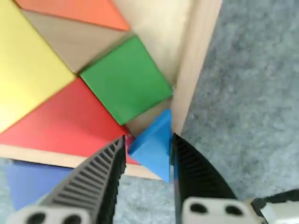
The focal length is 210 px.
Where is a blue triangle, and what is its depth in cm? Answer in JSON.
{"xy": [157, 148], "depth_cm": 12.3}
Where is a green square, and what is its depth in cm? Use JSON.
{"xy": [125, 79], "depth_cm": 11.3}
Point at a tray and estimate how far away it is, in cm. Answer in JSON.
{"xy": [195, 69], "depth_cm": 11.6}
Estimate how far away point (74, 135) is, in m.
0.126
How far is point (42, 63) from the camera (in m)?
0.108
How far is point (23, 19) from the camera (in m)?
0.099
